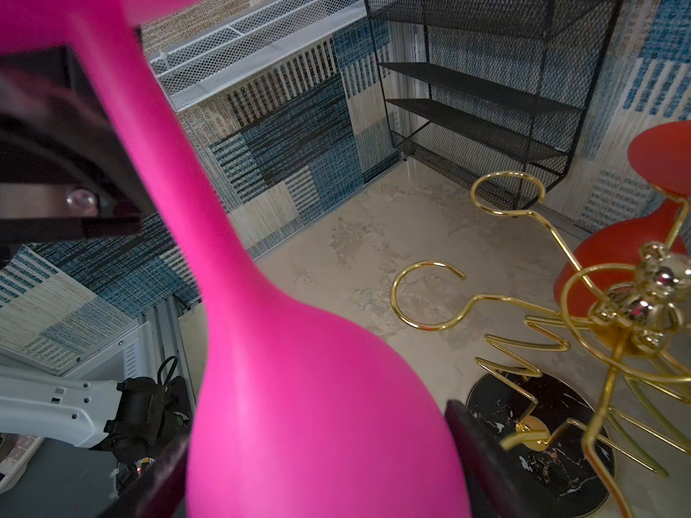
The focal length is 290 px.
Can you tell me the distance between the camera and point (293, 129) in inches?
25.51

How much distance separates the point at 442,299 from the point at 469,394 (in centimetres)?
15.7

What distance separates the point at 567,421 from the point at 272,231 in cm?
65.6

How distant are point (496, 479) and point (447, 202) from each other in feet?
2.084

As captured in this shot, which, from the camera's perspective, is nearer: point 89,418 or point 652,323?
point 652,323

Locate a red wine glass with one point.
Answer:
(686, 153)

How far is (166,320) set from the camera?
0.650 meters

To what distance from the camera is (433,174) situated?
727 millimetres

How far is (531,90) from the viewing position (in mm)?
508

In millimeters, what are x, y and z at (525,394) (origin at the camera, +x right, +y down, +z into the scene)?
(228, 162, 383)

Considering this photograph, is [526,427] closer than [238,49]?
Yes

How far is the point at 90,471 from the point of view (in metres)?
0.484

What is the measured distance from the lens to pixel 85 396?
351 millimetres

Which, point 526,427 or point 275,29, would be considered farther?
point 275,29

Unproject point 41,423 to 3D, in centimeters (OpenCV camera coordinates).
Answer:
(-34.8, 17.6, 32.1)

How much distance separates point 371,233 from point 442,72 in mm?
322

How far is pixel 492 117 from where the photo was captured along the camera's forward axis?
580mm

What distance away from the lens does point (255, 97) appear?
22.44 inches
